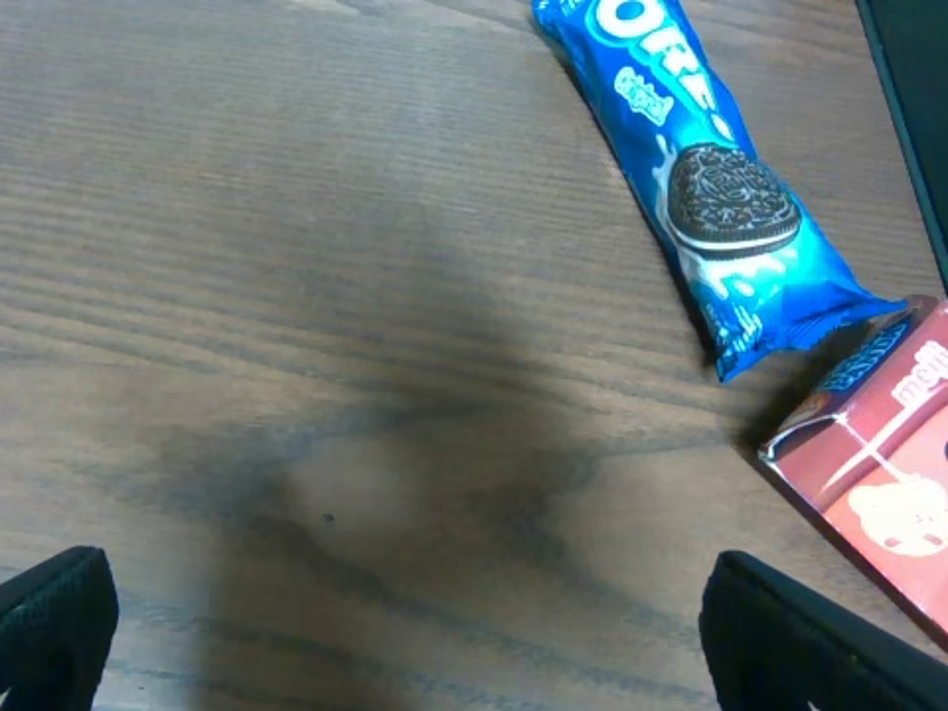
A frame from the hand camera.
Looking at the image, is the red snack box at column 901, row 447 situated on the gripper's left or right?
right
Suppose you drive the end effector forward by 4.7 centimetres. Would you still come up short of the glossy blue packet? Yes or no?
yes
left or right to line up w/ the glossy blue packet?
right
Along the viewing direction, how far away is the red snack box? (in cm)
17.5 centimetres
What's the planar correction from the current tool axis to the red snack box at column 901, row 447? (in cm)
13.8 centimetres right, 2.7 centimetres down
